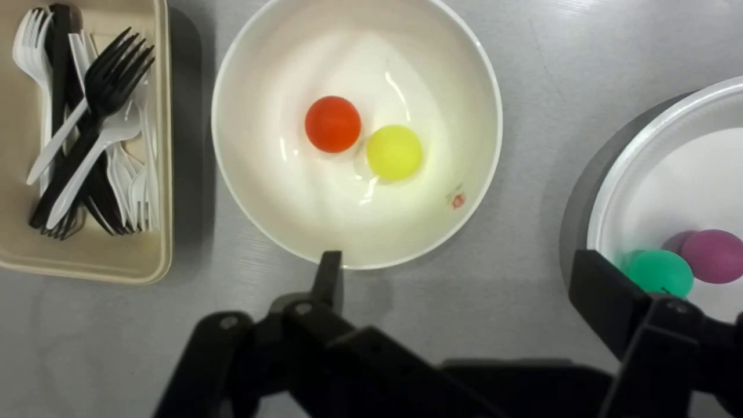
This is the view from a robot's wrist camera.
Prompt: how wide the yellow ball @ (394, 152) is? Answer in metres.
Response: 0.039

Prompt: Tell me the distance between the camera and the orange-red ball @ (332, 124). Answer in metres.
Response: 0.290

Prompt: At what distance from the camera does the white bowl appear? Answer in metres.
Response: 0.306

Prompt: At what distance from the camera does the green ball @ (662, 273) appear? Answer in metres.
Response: 0.307

